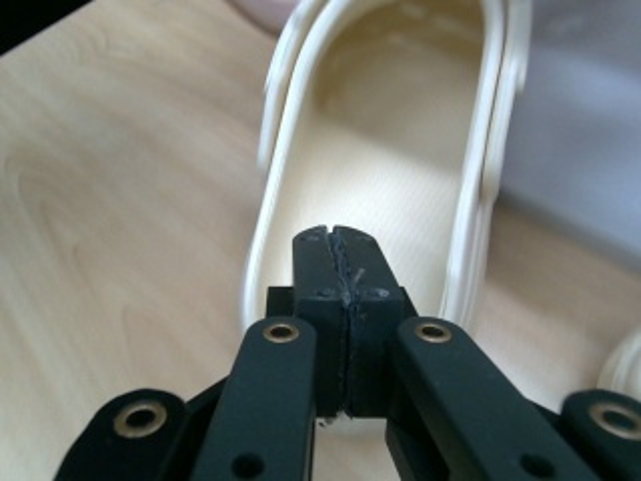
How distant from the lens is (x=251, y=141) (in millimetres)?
267

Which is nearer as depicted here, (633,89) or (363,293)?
(363,293)

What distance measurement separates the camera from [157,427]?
5.3cm

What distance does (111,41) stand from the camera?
36.2 centimetres

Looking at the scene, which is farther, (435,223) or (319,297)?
(435,223)

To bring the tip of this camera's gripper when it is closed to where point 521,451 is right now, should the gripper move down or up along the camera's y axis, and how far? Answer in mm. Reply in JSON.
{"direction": "down", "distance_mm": 17}

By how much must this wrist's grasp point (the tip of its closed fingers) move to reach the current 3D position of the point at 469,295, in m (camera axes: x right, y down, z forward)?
(0.061, 0.017, 0.078)

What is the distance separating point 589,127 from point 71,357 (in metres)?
0.28

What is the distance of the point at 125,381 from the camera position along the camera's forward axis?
0.19m

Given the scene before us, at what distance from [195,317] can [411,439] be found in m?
0.16

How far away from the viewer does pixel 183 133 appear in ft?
0.93

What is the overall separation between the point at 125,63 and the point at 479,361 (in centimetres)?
36.4

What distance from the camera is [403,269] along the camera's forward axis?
19.8 cm

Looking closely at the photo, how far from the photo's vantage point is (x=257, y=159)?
25.8cm

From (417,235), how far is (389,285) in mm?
124

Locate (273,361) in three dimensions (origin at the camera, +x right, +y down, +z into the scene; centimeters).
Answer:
(-0.7, 1.8, 6.4)

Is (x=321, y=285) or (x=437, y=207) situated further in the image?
(x=437, y=207)

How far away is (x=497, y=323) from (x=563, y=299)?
3.0 centimetres

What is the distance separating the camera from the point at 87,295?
223 mm

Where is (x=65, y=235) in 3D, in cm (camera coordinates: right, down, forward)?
(-15.1, -0.3, 24.8)

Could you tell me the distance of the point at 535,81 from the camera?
0.811 ft

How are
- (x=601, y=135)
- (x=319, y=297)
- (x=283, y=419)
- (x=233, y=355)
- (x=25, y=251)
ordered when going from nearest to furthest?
1. (x=283, y=419)
2. (x=319, y=297)
3. (x=233, y=355)
4. (x=601, y=135)
5. (x=25, y=251)

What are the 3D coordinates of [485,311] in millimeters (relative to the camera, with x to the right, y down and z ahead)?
(70, 30, 188)

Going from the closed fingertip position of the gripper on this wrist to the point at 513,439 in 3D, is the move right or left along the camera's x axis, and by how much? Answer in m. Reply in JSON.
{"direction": "right", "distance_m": 0.020}

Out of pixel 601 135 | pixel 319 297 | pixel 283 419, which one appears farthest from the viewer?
pixel 601 135

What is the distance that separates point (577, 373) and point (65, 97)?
0.37 metres

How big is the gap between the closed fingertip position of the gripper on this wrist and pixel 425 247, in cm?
9.8
